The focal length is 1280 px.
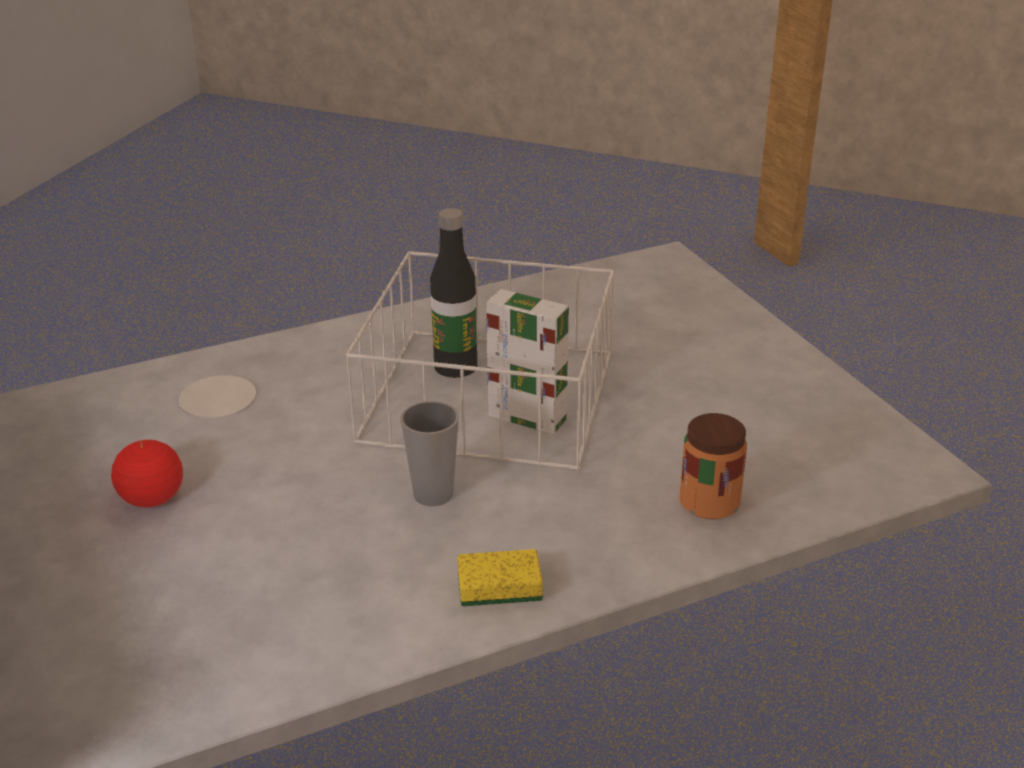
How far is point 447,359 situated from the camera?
1724 mm

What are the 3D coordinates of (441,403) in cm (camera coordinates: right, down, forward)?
(-8.2, 2.3, 148.5)

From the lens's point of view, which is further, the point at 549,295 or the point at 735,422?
the point at 549,295

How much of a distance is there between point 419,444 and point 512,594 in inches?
8.18

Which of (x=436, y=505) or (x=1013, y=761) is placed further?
(x=1013, y=761)

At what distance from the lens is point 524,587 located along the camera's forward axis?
1.351 metres

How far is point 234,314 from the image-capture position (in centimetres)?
363.6

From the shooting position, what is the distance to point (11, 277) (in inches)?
150.88

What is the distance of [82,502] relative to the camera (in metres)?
1.512

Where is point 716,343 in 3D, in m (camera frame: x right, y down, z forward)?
(0.290, -0.057, 1.810)

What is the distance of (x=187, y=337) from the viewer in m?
3.530

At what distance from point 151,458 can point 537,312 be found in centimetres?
48.3

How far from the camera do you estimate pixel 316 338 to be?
1.828 meters

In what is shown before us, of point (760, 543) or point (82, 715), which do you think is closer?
point (82, 715)

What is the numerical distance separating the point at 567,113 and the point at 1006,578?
249.1 cm

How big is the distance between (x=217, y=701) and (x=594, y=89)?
3.558 m

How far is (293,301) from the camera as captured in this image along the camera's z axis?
3.698 m
